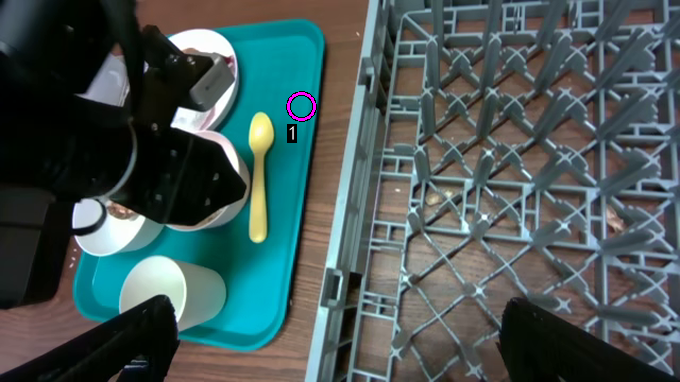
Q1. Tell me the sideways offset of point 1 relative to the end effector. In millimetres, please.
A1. 47 mm left to line up with point 1.

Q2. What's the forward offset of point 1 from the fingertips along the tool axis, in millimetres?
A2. That'd be 364 mm.

